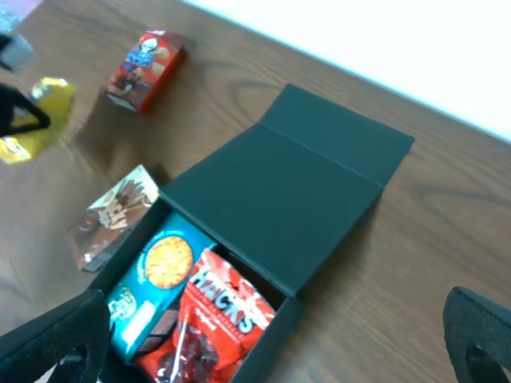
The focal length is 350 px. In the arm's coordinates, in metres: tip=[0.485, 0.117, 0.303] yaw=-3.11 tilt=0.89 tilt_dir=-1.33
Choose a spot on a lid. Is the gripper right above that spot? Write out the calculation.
Lid: at (278, 195)
Where the gripper would land: (345, 340)
Offset right in the picture ≈ -0.060 m
Offset up in the picture ≈ 0.155 m
Picture right, in the arm's axes = (cos(yaw), sin(yaw)) = (cos(-3.11), sin(-3.11)) = (-1.000, -0.032)
Picture up, in the arm's axes = (-sin(yaw), cos(yaw)) = (0.032, -1.000)
Move = offset right × picture right + offset up × picture up = -0.060 × (-1.000, -0.032) + 0.155 × (0.032, -1.000) = (0.065, -0.153) m
New position = tip + move = (0.485, 0.117) + (0.065, -0.153) = (0.550, -0.036) m
Distance to move = √(0.065² + (-0.153)²) = 0.166 m
Lined up (within 0.02 m)? 0.166 ≥ 0.02, so no
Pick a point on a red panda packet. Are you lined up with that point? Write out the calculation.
Red panda packet: at (226, 315)
Where the gripper would land: (345, 340)
Offset right in the picture ≈ -0.117 m
Offset up in the picture ≈ 0.024 m
Picture right, in the arm's axes = (cos(yaw), sin(yaw)) = (cos(-3.11), sin(-3.11)) = (-1.000, -0.032)
Picture up, in the arm's axes = (-sin(yaw), cos(yaw)) = (0.032, -1.000)
Move = offset right × picture right + offset up × picture up = -0.117 × (-1.000, -0.032) + 0.024 × (0.032, -1.000) = (0.118, -0.020) m
New position = tip + move = (0.485, 0.117) + (0.118, -0.020) = (0.603, 0.097) m
Distance to move = √(0.118² + (-0.020)²) = 0.120 m
Lined up (within 0.02 m)? 0.120 ≥ 0.02, so no
